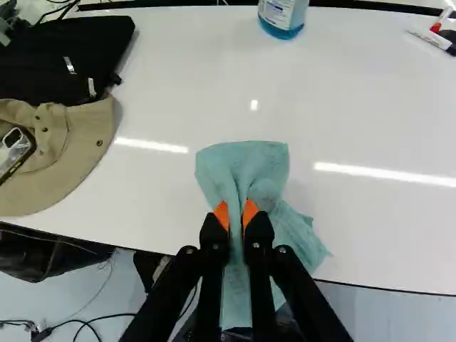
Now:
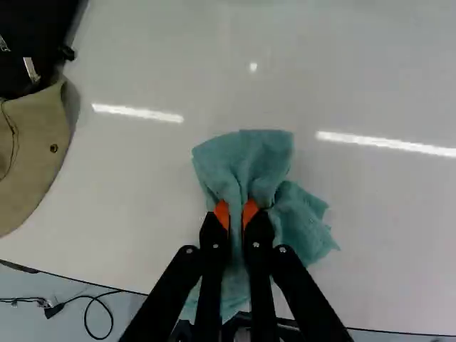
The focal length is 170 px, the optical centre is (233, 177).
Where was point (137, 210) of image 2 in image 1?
[160, 187]
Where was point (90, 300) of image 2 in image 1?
[81, 325]
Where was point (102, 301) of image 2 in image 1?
[93, 327]
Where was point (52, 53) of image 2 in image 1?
[106, 78]
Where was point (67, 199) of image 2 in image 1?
[105, 179]
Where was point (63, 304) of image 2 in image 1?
[51, 329]
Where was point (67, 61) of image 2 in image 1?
[115, 85]
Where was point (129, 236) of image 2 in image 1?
[152, 207]
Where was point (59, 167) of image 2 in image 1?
[101, 156]
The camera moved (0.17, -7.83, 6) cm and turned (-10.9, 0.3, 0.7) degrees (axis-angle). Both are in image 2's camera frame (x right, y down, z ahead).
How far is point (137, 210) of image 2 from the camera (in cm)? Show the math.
In image 1: (160, 187)
Lens distortion: small
With the camera's turn undone = (160, 187) rotated by (10.9, -0.3, -0.7) degrees = (158, 155)
Shift in y = 155 - 210 = -55 px
Pixels from centre = 155 - 177 = -22 px
Depth = (focal length * move down - pixels from centre * move ahead) / shift = (170 * (-7.83) - (-22) * 6) / (-55) = (-1331.1 - (-132)) / (-55) = -1199.1 / (-55) = 21.8 cm
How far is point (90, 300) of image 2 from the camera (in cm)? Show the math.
In image 1: (81, 325)
Lens distortion: too large to triangulate
Depth ≈ 97.8 cm
